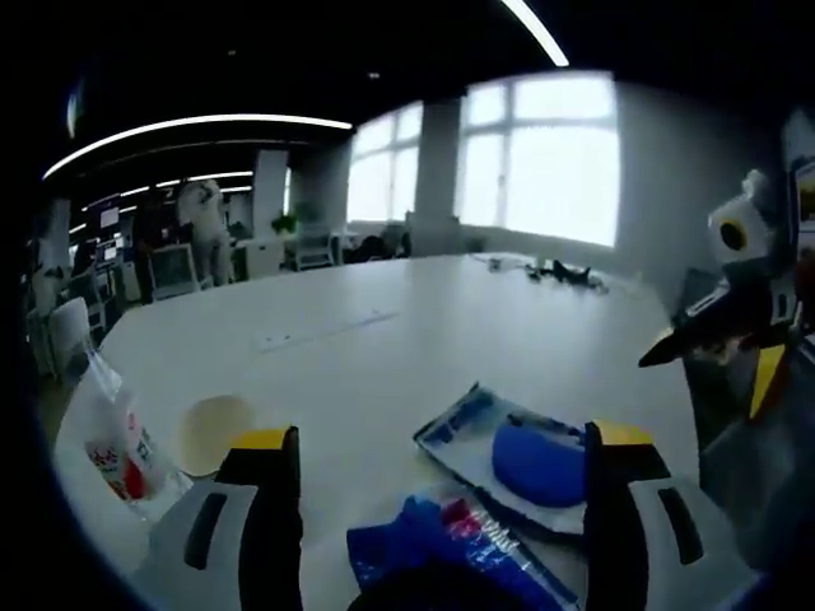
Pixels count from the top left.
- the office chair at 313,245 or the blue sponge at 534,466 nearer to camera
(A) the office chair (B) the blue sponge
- B
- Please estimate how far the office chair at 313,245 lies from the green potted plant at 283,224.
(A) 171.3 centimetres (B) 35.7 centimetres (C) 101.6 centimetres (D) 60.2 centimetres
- D
